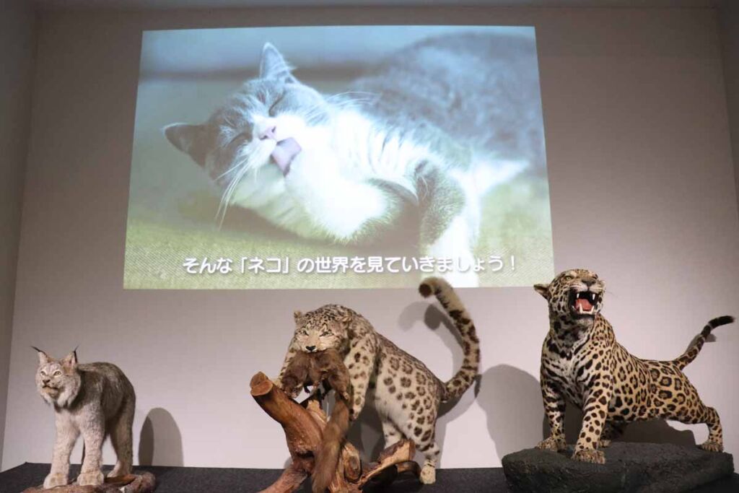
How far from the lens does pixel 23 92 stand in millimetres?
3463

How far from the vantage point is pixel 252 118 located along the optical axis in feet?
11.4

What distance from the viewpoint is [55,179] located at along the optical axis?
3.44m

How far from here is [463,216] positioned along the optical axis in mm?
3307

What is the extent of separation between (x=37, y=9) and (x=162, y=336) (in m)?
2.35

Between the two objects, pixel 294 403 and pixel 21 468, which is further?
pixel 21 468

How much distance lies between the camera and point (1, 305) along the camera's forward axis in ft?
10.5

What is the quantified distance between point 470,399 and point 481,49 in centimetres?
216

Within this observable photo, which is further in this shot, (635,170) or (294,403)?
(635,170)

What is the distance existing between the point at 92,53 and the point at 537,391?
3459 millimetres

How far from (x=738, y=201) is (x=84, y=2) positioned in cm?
427

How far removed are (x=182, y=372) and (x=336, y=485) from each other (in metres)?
1.44

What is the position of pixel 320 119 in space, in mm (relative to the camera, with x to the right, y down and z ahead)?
(-307, -789, 3449)

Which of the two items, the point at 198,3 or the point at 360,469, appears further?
the point at 198,3

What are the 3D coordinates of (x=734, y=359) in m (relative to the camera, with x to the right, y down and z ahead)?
(2.07, 0.64, 3.15)

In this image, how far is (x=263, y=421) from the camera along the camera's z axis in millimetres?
3102

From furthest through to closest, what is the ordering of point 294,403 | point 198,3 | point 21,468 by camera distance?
1. point 198,3
2. point 21,468
3. point 294,403

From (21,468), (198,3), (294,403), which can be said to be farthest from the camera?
(198,3)

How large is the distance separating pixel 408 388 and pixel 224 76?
2277mm

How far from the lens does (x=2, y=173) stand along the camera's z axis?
3260 millimetres

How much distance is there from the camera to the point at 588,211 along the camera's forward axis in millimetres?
3316

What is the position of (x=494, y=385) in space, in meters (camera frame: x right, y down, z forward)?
(0.70, 0.78, 3.11)

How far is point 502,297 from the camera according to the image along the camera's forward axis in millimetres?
3211
